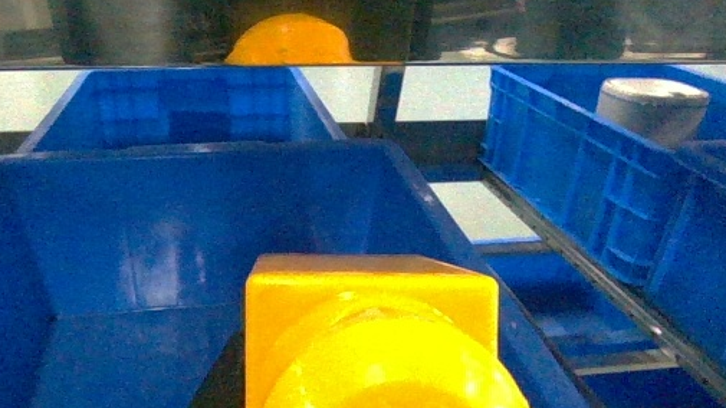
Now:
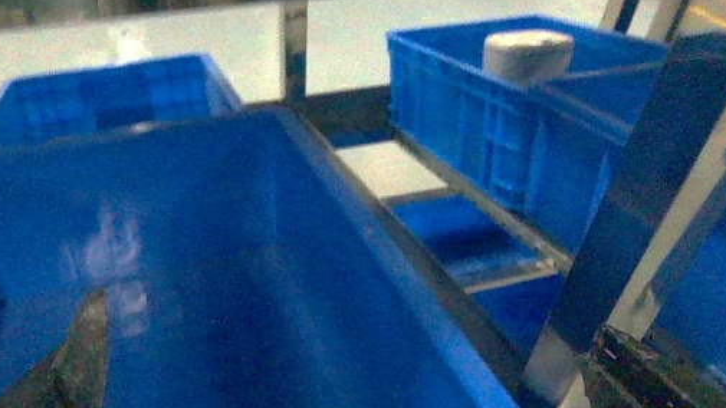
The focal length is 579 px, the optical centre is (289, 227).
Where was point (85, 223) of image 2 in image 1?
[152, 242]
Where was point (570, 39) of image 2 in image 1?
[704, 94]
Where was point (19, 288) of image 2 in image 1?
[71, 303]
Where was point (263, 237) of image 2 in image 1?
hidden
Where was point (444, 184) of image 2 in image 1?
[537, 237]
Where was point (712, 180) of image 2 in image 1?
out of view
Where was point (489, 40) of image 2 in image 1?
[608, 85]
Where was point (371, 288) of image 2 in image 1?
hidden
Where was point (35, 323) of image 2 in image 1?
[83, 347]
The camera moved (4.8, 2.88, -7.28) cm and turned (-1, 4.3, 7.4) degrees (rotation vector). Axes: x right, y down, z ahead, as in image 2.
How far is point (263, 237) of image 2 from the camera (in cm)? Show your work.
Same point in image 1: hidden, so can't triangulate
Depth ~ 66.0 cm
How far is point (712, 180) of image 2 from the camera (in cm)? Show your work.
Same point in image 1: out of view, so can't triangulate
Depth ~ 27.1 cm
